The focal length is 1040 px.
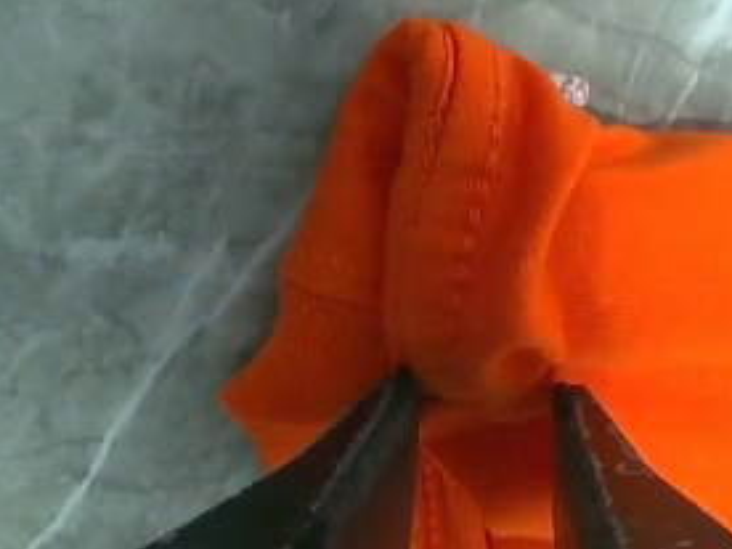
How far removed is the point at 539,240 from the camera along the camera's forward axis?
0.14 meters

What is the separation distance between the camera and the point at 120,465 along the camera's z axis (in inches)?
6.16

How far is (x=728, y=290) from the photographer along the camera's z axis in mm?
164

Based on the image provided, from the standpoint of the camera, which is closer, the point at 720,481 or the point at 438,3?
the point at 438,3

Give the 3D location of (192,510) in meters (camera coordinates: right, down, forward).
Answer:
(-0.026, 0.036, 0.163)

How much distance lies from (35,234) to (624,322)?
8.6 cm

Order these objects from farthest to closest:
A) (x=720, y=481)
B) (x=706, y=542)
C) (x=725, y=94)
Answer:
1. (x=720, y=481)
2. (x=725, y=94)
3. (x=706, y=542)

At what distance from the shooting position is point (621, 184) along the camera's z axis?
15.3 centimetres

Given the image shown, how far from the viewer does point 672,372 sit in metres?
0.17

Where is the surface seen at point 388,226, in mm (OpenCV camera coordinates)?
(3, -6, 142)

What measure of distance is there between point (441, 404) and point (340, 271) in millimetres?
27

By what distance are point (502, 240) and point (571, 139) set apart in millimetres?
17

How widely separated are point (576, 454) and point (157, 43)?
2.82 inches

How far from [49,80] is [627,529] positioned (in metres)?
0.09

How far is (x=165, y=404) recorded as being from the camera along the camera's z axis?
15.4 centimetres

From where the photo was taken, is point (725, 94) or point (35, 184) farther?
point (725, 94)

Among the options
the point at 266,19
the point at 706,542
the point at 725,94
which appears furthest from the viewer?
the point at 725,94

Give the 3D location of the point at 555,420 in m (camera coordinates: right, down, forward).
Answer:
(0.023, 0.017, 0.123)

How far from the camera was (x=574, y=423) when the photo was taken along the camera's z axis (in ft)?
0.40

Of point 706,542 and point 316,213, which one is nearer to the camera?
point 706,542

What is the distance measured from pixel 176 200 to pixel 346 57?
29mm

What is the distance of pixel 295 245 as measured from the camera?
147mm

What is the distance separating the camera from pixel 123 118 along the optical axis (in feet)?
0.45
